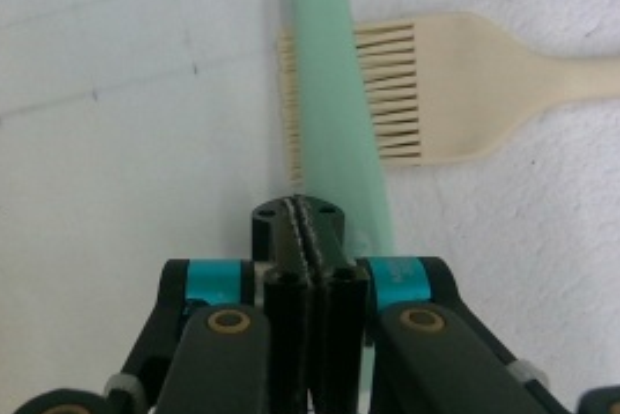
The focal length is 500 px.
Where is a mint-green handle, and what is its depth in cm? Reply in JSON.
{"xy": [341, 158], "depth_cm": 10.7}
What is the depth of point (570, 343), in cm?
11.4
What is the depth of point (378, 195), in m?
0.109
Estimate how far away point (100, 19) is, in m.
0.114
